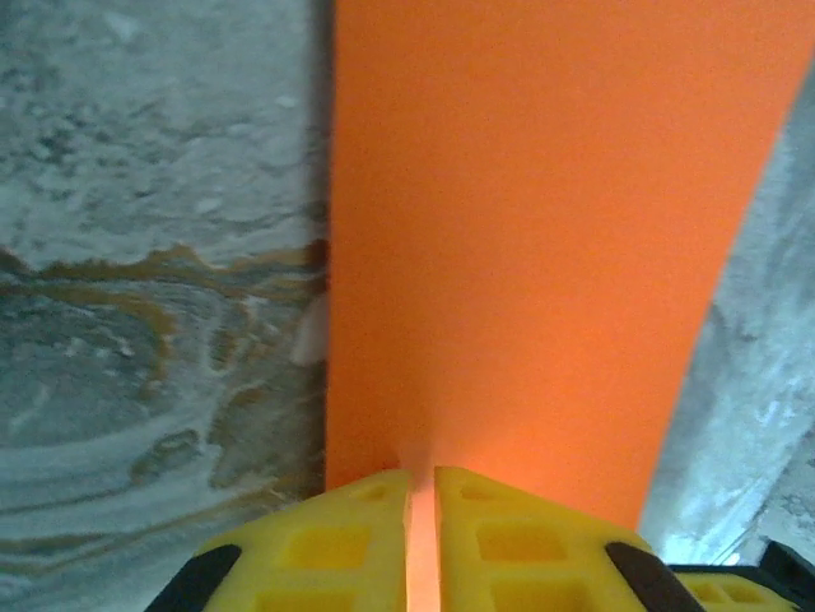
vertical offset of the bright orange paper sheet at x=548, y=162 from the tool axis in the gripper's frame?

58 millimeters up

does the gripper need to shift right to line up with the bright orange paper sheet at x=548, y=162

Yes

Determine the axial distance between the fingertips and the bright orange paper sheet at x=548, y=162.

11 millimeters

